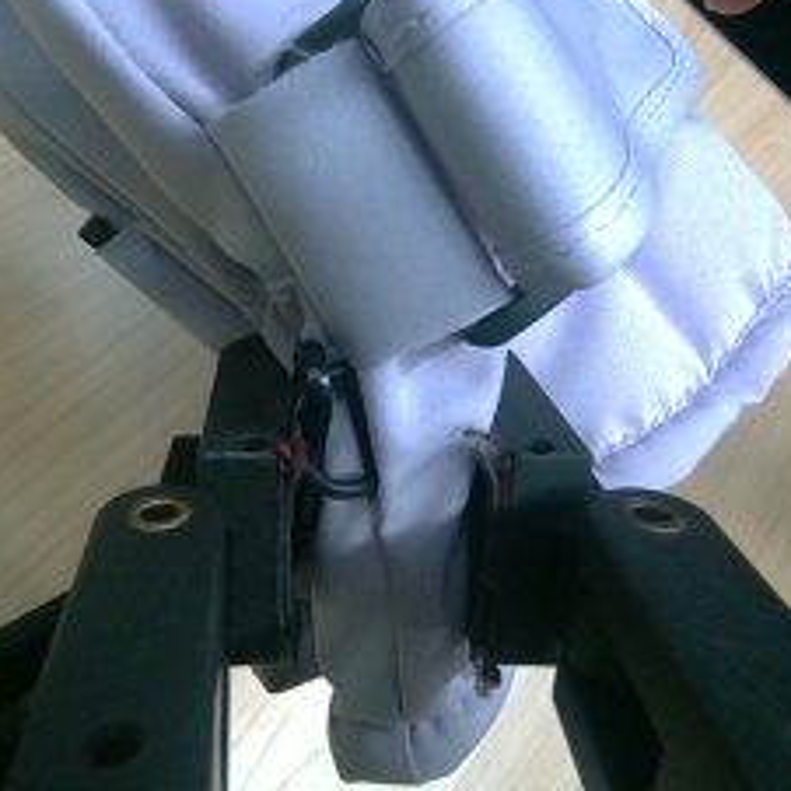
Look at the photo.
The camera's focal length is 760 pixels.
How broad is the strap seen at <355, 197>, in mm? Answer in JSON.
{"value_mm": 17}

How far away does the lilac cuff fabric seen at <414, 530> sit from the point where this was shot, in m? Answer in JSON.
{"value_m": 0.084}

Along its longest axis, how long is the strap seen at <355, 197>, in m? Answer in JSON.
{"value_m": 0.030}

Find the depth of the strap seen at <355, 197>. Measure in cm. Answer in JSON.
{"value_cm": 7.6}

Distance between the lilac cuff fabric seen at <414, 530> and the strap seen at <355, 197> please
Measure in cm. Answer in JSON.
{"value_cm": 3.7}

